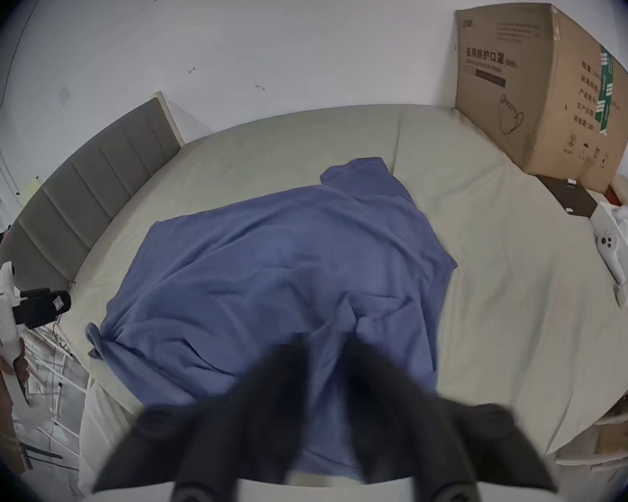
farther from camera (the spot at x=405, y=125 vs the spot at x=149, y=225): the spot at x=405, y=125
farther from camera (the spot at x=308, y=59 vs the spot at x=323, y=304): the spot at x=308, y=59
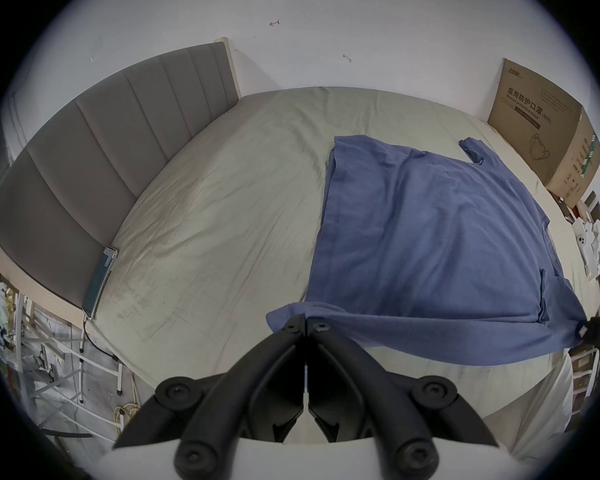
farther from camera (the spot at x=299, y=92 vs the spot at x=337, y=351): the spot at x=299, y=92
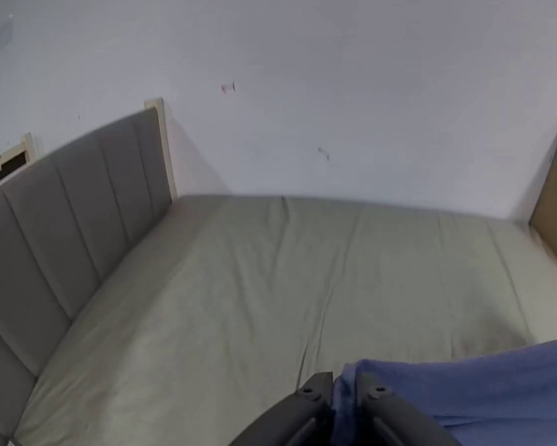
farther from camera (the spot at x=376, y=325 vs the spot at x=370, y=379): the spot at x=376, y=325
